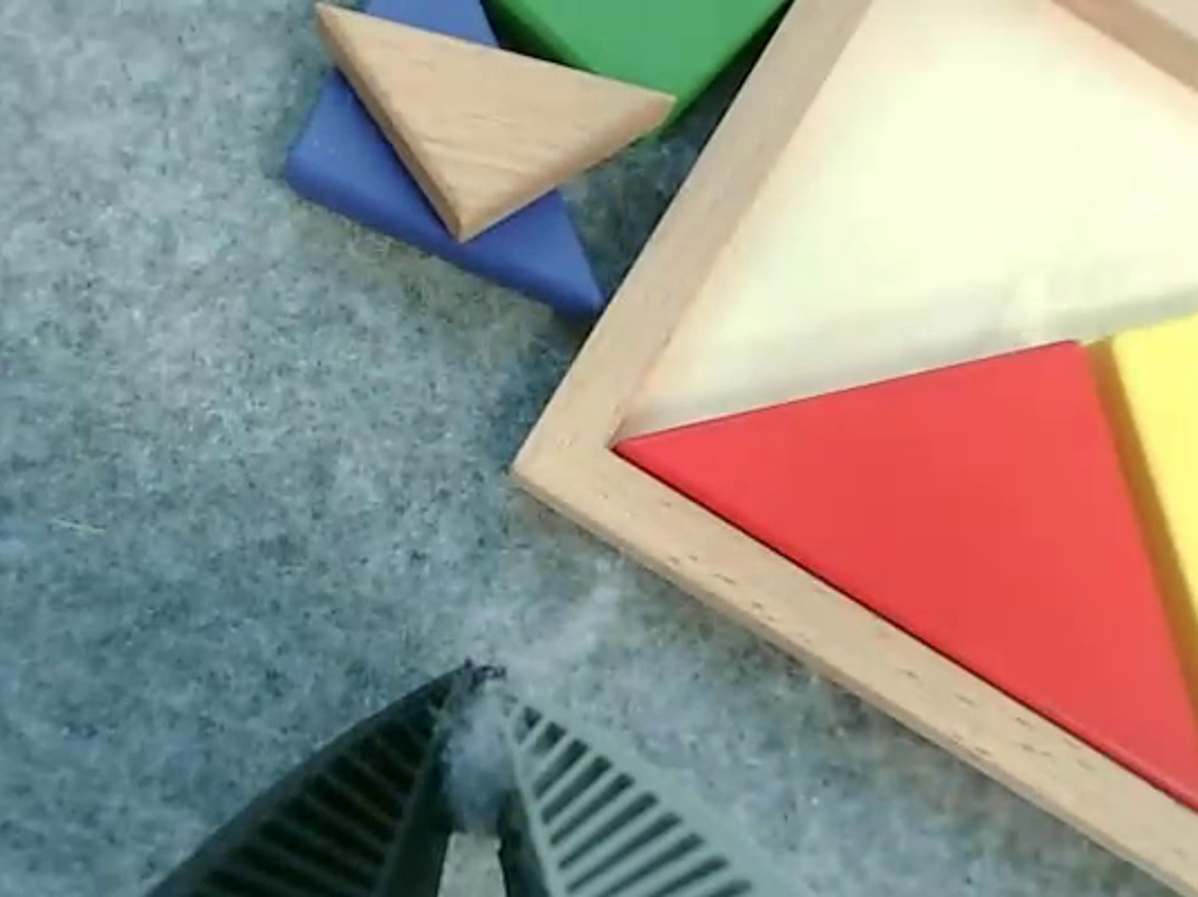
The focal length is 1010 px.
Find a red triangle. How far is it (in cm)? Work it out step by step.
Pixel: (963, 516)
Edge pixels: (913, 635), (1087, 354)
Apparent size = √((1087 - 913)² + (635 - 354)²) = 331 px
Actual size ≈ 4.8 cm
Depth = focal length · actual size / apparent size = 1010 · 4.8 / 331 = 14.6 cm
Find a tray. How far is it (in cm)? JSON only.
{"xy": [716, 541], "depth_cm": 13.6}
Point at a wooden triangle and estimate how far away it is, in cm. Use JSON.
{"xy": [472, 115], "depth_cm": 13.3}
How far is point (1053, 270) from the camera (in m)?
0.153
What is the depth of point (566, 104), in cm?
13.6
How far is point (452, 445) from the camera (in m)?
0.143
